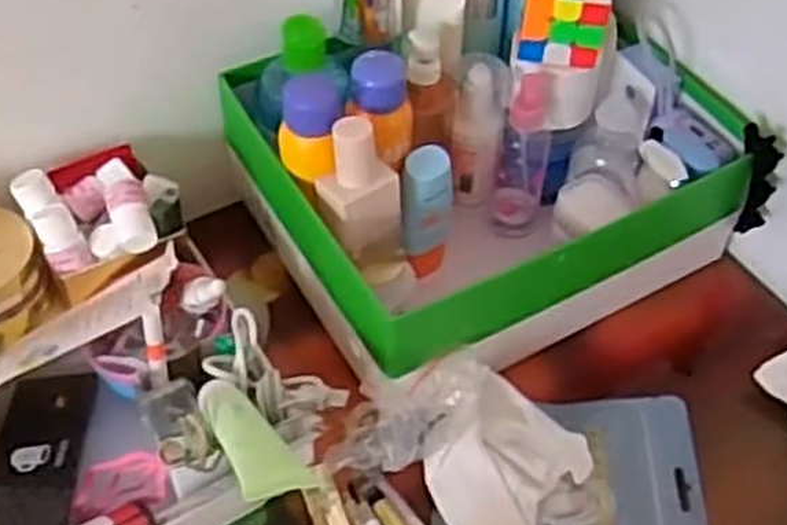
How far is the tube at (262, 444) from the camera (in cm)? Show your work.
Edge pixels: (206, 382), (305, 490)
Real span ≈ 7.6 cm
Apparent span = √((305 − 206)² + (490 − 382)²) = 147 px
Focal length ≈ 990 px
Distance = focal length × real span ÷ apparent span = 990 × 7.6 ÷ 147 = 51.2 cm
